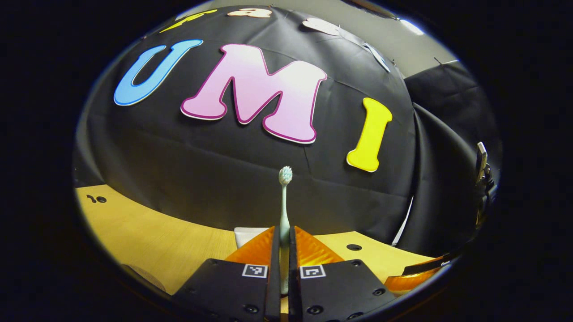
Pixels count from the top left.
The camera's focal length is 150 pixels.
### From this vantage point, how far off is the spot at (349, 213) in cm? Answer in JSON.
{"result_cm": 45}

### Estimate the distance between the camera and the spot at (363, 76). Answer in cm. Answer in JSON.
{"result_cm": 43}

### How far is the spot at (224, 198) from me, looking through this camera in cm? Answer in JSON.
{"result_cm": 34}

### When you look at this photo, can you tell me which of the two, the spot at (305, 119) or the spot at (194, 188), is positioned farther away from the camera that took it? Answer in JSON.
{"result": "spot at (305, 119)"}

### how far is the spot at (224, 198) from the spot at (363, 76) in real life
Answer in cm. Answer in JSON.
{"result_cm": 71}

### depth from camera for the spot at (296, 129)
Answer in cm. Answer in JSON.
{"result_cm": 37}

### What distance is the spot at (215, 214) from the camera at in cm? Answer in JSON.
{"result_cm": 34}

